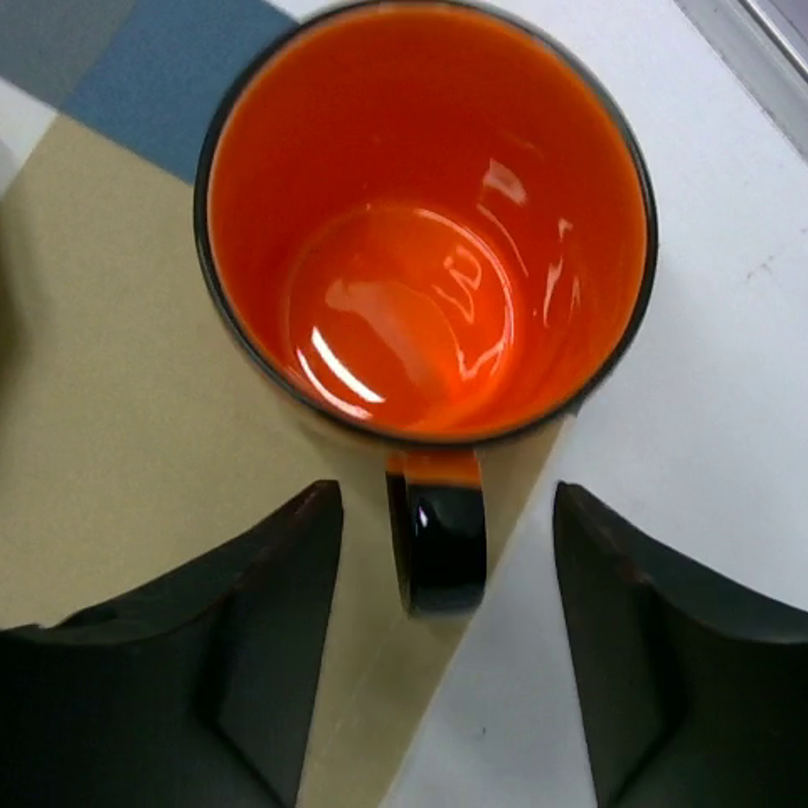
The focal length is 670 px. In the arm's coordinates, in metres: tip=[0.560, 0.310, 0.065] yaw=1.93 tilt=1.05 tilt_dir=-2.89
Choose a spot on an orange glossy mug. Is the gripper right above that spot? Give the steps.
Orange glossy mug: at (428, 231)
Going straight down, the gripper lands at: (443, 494)
Error right in the image ≈ 0.001 m
Error up in the image ≈ 0.077 m
Image right, in the arm's axes = (cos(yaw), sin(yaw)) = (cos(1.93), sin(1.93)) = (-0.352, 0.936)
Image up, in the arm's axes = (-sin(yaw), cos(yaw)) = (-0.936, -0.352)
Move = error right × image right + error up × image up = 0.001 × (-0.352, 0.936) + 0.077 × (-0.936, -0.352) = (-0.072, -0.026) m
Target = tip + move = (0.560, 0.310) + (-0.072, -0.026) = (0.488, 0.284) m
Distance to move = √((-0.072)² + (-0.026)²) = 0.077 m
Lined up (within 0.02 m)? 0.077 ≥ 0.02, so no
